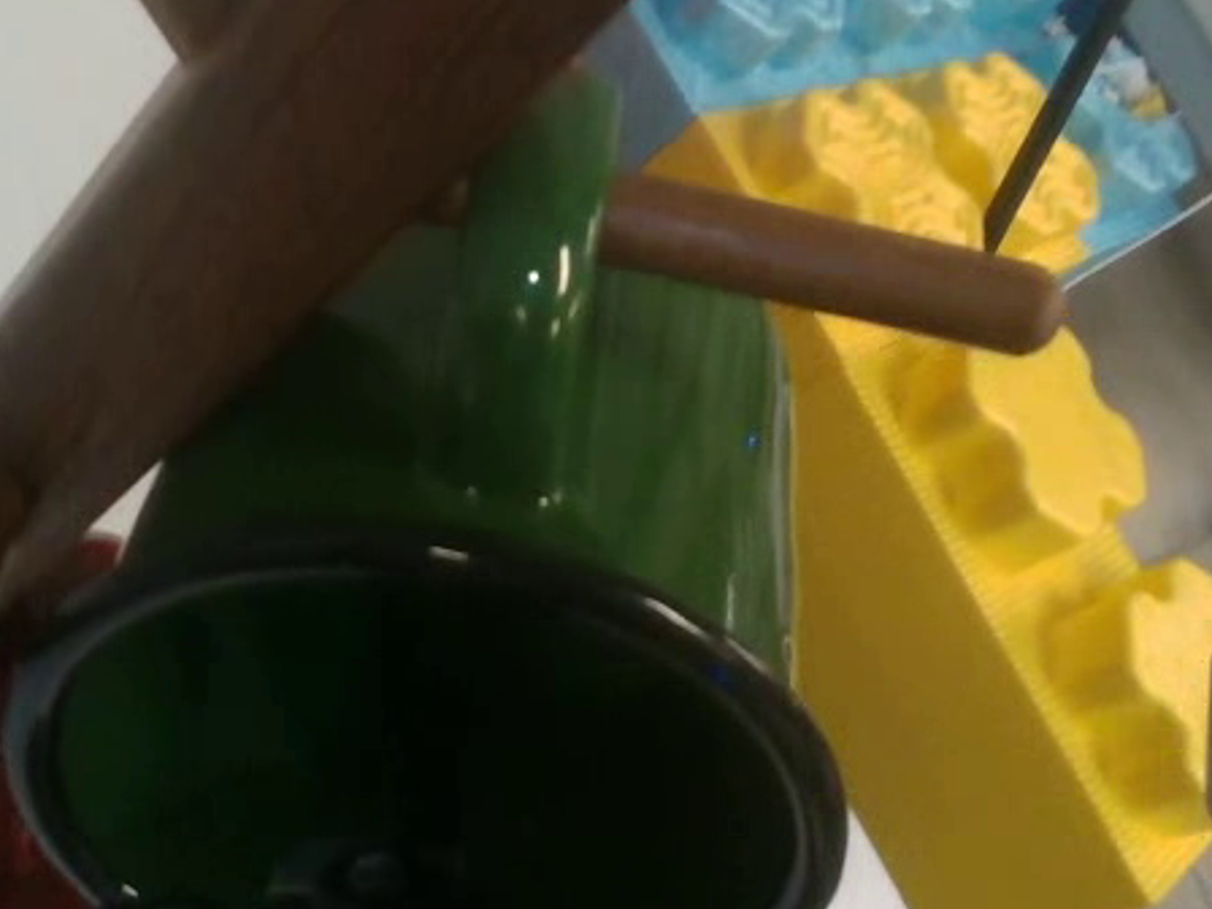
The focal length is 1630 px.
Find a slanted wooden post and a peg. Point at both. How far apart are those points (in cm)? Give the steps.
Slanted wooden post: at (312, 150), depth ≈ 15.1 cm
Peg: at (842, 263), depth ≈ 16.0 cm
Offset across the image ≈ 5.1 cm
Depth offset = 16.0 − 15.1 = 0.9 cm
Straight-line distance = √(offset across the image² + depth offset²) = √(5.1² + 0.9²) = 5.2 cm
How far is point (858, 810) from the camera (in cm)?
96.8
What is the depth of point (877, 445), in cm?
90.8
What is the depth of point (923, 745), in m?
0.93
